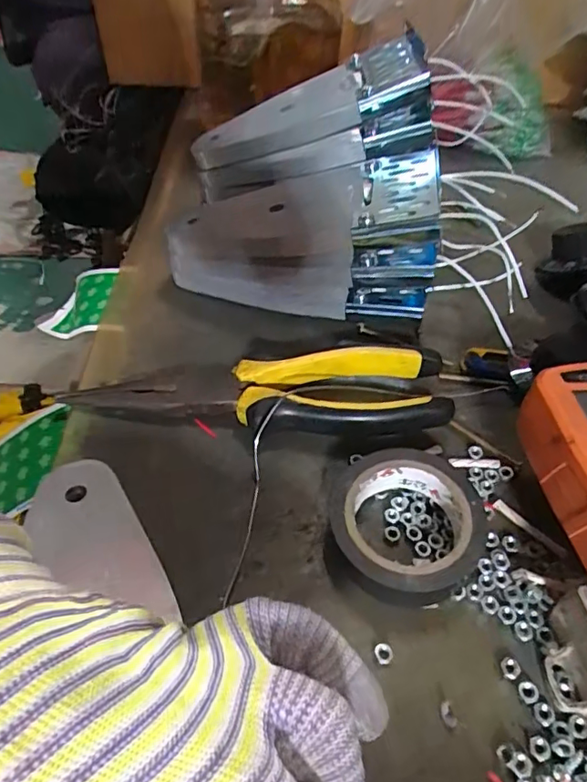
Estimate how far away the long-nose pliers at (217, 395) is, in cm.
27.2
